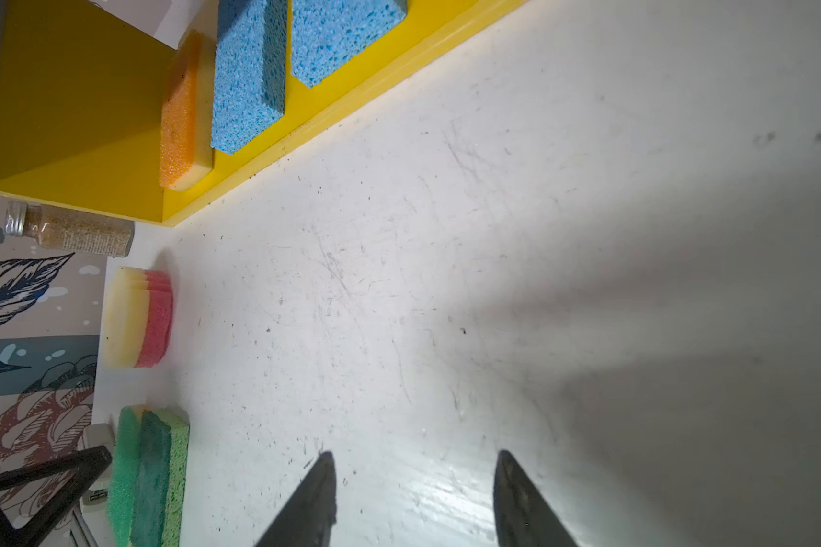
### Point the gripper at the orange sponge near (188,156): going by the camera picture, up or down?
Up.

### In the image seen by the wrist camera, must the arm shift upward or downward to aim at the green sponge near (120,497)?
Down.

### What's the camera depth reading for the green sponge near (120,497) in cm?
33.9 cm.

